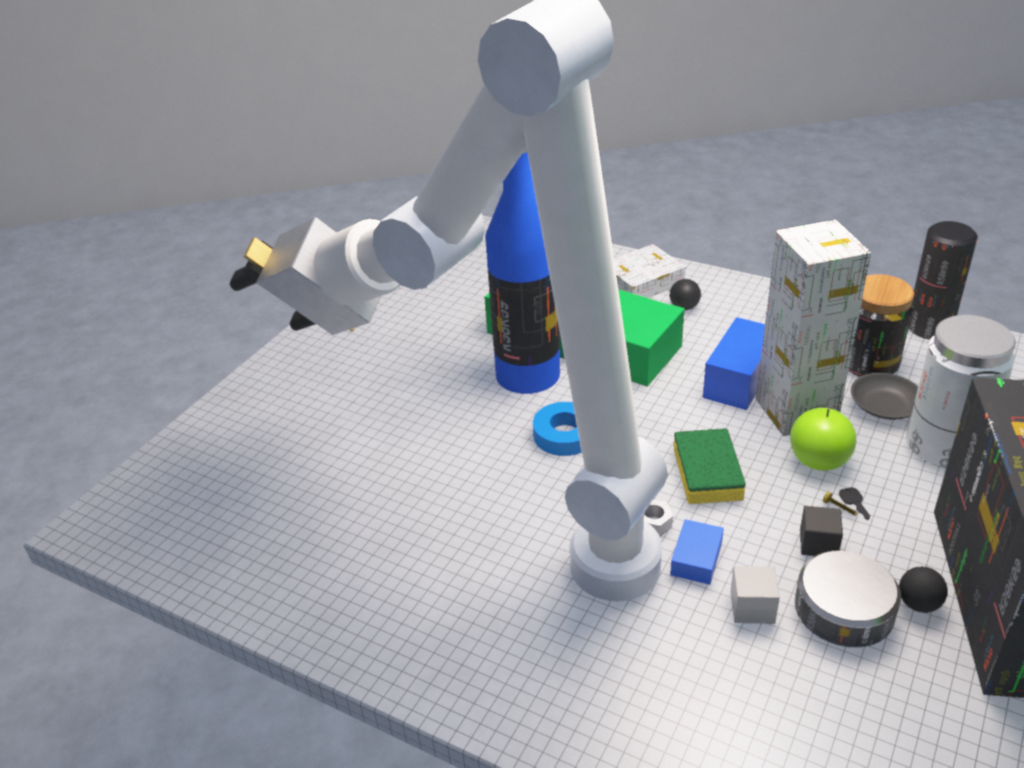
Please tell me the depth of the jar @ x=951, y=377 as seen from the camera.
955 millimetres
Which is closest to the camera between the ball @ x=923, y=589 and the spot at pixel x=429, y=496?
The ball @ x=923, y=589
does the spot at pixel x=947, y=163 exceed 2000 millimetres in distance from the camera
Yes
For this image, determine the depth of the box @ x=810, y=321.
983 millimetres
Looking at this photo, is the spot at pixel x=875, y=385 farther from the camera than the spot at pixel x=538, y=602?
Yes
Does the spot at pixel x=730, y=251 sit beyond the 5000 millimetres mark from the camera?
No
I want to know how far the spot at pixel x=394, y=277 is from the camera.
831 millimetres
